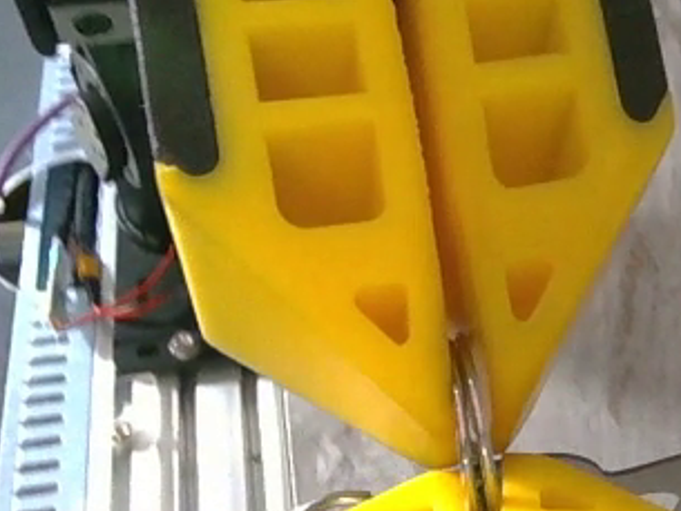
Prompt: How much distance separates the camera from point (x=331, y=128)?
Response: 86 mm

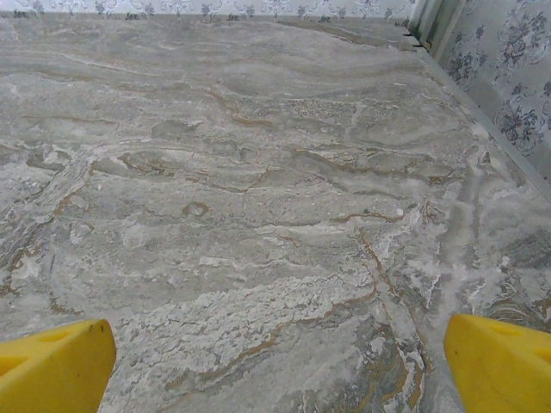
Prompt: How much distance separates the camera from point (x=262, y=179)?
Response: 216 mm

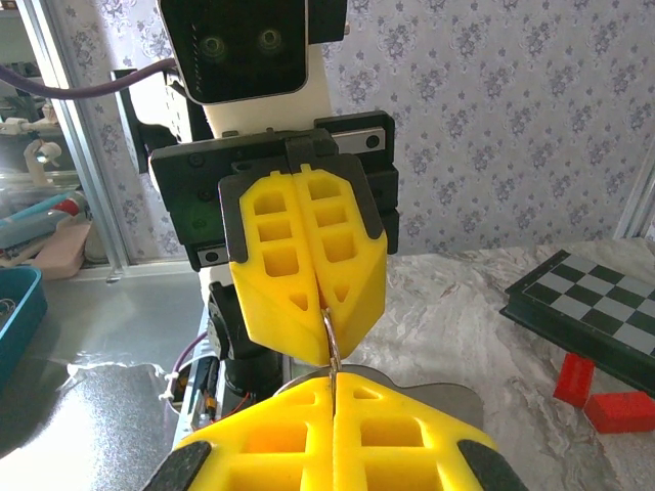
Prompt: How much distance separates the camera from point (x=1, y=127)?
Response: 959 mm

